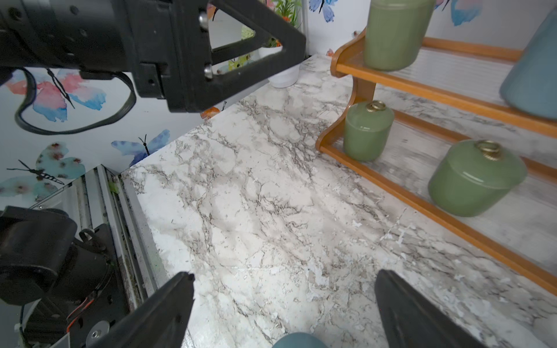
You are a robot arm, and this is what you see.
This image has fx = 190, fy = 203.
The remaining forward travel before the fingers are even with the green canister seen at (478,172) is 14.5 centimeters.
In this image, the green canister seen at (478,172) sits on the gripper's right.
